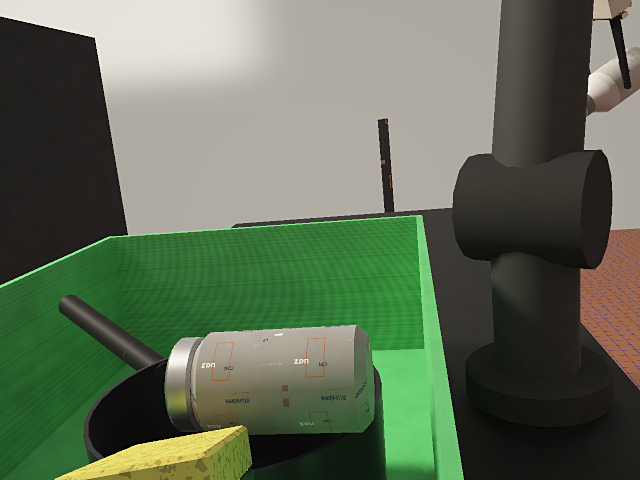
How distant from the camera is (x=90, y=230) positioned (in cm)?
162.8

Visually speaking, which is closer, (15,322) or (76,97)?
(15,322)

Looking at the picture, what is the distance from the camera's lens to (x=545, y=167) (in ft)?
1.705

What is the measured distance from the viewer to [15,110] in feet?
4.398

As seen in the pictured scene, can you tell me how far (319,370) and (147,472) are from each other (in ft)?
0.385

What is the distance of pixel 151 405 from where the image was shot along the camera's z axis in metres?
0.470

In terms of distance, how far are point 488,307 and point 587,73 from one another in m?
0.413

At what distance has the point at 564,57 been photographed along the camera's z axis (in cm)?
52.4

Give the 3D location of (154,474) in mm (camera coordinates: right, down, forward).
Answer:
(-62, 88, 223)

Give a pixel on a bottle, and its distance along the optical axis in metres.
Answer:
(612, 83), 0.730 metres

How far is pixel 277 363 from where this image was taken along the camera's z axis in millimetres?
325

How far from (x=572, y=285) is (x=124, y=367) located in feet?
1.798

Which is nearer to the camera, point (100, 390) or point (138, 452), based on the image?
point (138, 452)

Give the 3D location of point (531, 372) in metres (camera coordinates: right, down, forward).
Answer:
(0.201, 0.126, 0.563)

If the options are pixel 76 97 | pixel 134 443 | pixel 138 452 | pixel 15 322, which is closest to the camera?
pixel 138 452

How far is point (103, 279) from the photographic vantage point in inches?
28.89

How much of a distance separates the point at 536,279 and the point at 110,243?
0.513 metres

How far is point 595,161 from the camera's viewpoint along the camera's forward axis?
515 millimetres
